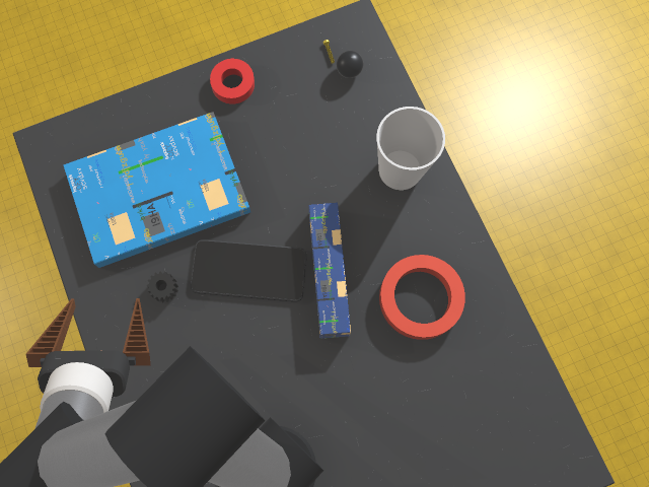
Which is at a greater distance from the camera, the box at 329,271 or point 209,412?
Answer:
The box at 329,271.
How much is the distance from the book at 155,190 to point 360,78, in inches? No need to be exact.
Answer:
Around 14 inches.
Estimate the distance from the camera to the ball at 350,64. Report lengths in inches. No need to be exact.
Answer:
Around 41 inches.
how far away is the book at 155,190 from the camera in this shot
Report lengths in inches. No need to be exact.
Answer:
Around 40 inches.
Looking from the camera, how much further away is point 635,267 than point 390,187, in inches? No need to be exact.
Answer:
Around 34 inches.
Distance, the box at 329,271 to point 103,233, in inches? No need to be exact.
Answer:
Around 12 inches.
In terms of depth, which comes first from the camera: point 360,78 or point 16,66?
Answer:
Point 360,78.
